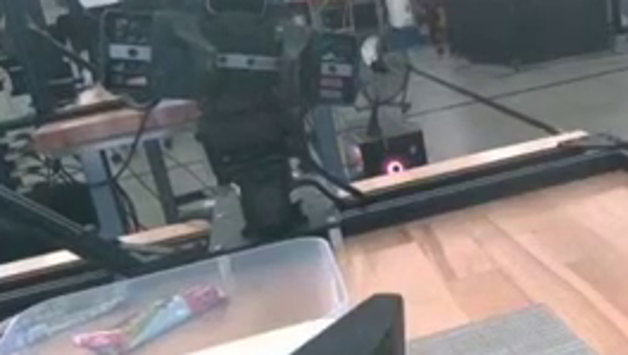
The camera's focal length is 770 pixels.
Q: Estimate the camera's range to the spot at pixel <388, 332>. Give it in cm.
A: Its depth is about 9.2 centimetres.
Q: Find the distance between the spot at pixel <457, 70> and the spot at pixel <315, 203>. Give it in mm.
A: Straight line: 3863 millimetres.
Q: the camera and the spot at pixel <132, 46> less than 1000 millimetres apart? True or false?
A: true
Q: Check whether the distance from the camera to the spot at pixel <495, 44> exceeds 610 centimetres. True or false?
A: false
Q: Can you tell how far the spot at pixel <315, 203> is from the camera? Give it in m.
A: 0.793 metres.
